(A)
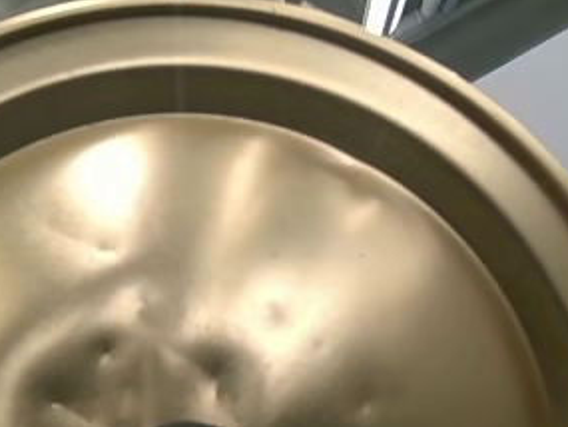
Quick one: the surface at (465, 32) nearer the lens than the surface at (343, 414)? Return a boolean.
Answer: false
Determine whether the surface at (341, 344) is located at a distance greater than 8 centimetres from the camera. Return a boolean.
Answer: true
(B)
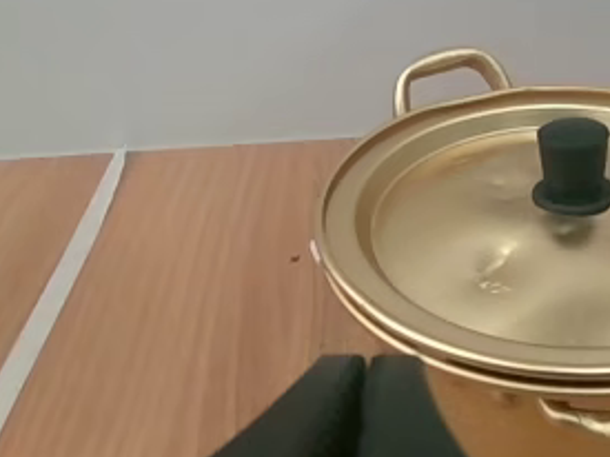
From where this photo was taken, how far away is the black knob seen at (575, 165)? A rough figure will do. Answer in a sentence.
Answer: It's about 26 centimetres away.
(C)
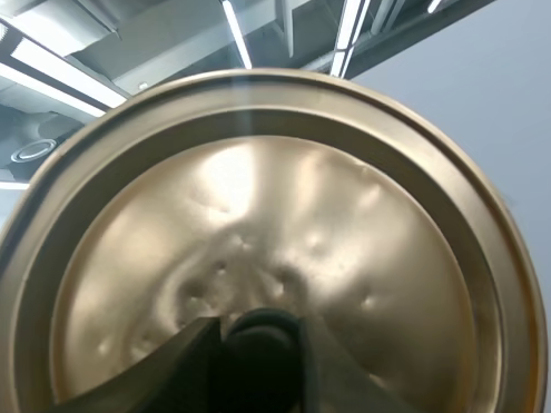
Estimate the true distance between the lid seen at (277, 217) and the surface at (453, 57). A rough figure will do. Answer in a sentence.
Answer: It's about 31 centimetres.
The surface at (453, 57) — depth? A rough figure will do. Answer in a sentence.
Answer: Its depth is about 38 centimetres.
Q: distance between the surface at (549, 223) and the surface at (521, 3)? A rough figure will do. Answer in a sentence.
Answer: It's about 20 centimetres.
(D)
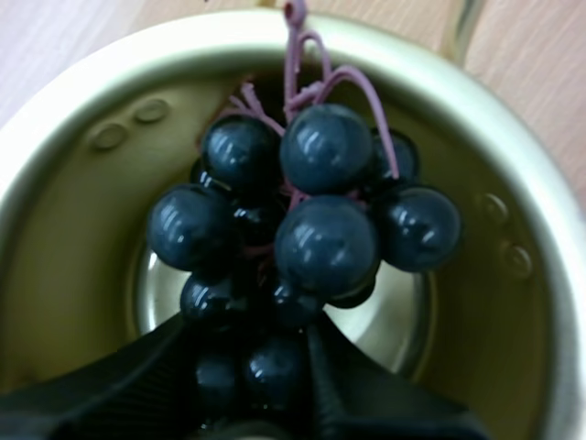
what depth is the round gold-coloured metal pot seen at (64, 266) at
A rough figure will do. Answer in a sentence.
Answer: I'd say 11 centimetres.
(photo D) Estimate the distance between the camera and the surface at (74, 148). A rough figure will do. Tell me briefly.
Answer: Maybe 10 centimetres.
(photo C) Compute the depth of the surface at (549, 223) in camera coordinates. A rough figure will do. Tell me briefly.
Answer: Roughly 38 centimetres from the viewpoint.
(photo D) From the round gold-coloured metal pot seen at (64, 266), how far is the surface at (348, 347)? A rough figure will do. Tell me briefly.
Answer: Looks like 9 centimetres.
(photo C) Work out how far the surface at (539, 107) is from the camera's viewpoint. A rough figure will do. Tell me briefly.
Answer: About 38 centimetres.
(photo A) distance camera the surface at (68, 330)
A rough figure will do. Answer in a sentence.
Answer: I'd estimate 13 centimetres.
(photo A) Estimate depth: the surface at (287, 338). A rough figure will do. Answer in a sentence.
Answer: It's about 14 centimetres away.
